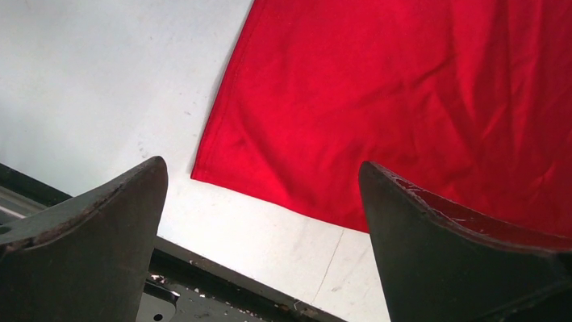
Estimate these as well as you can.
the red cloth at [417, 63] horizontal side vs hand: Right
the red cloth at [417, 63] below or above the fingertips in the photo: Above
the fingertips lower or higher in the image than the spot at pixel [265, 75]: Lower
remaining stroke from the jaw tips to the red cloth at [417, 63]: 4.9 inches
